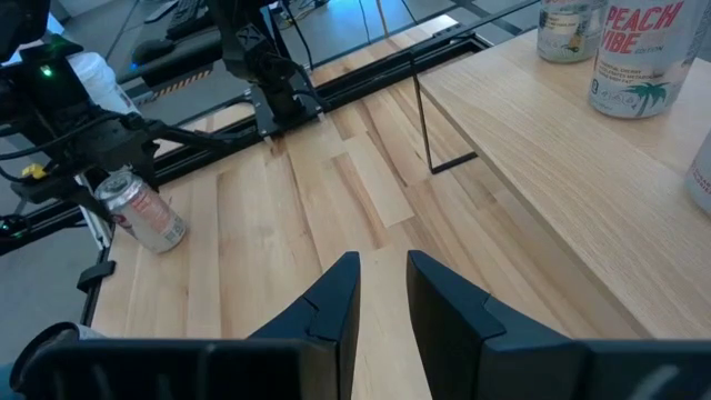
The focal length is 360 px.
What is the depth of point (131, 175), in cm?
49.4
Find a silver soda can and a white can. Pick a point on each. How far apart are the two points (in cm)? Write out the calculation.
Silver soda can: pixel (141, 212), depth ≈ 49.8 cm
White can: pixel (700, 171), depth ≈ 20.7 cm
Difference across the image ≈ 49.5 cm
Depth difference = 49.8 − 20.7 = 29.1 cm
Distance = √(difference across the image² + depth difference²) = √(49.5² + 29.1²) = 57.4 cm
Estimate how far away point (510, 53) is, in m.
0.381
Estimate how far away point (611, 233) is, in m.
0.224
